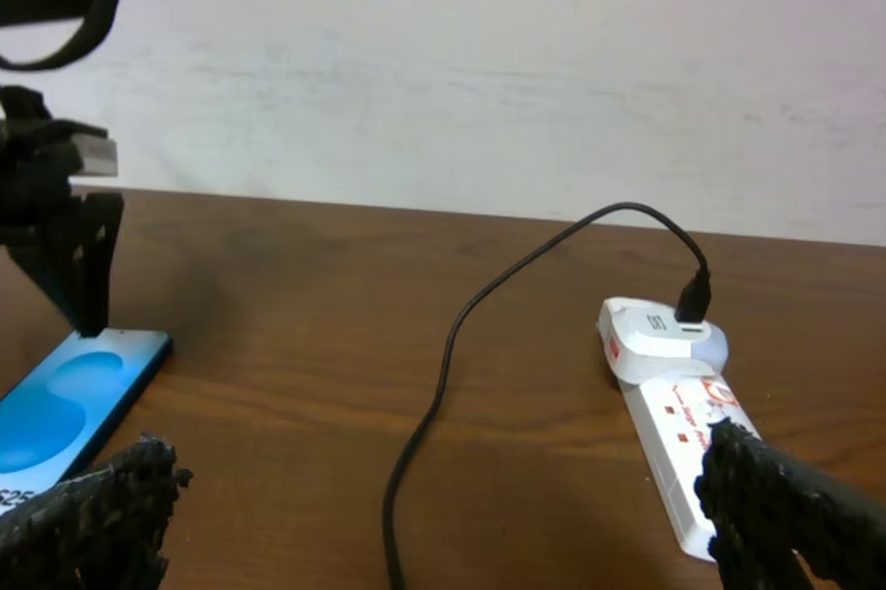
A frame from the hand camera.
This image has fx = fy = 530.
**Relative position in the image: is the black plug right or left of the slim blue-screened phone?
A) left
B) right**
B)

**Compared to the black plug, which way vertically is the slim blue-screened phone in the image, down or up?
A) down
B) up**
A)

**quick one: does the power strip move right or left to get to the slim blue-screened phone?
A) left
B) right**
A)

**Would the fingertips move past the black plug with the gripper advancing 50 centimetres?
A) No
B) Yes**
B)

